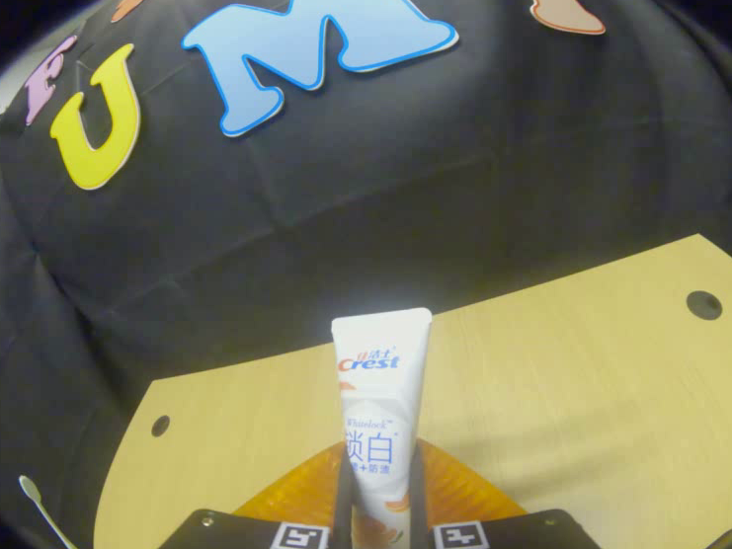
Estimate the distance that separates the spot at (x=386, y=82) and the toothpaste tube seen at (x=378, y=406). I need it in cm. Roughly 41.0 centimetres in a straight line.
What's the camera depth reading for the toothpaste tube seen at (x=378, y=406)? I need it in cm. 11.0 centimetres or so.
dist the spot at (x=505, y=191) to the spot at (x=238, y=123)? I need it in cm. approx 40.2 centimetres
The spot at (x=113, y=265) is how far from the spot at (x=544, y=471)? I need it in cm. That's roughly 89.0 centimetres.
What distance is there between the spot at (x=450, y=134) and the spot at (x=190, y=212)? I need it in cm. About 44.6 centimetres, straight-line.
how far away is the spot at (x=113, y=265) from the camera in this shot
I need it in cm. That's 58.8 centimetres.
